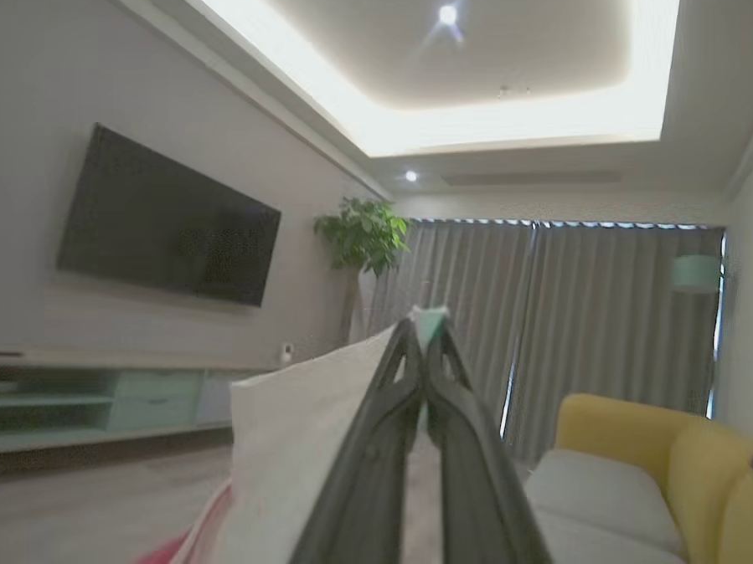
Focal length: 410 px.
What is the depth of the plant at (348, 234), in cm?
351.7
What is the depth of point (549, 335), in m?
3.536
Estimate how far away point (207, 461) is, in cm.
219.1
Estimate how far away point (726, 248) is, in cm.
305.0
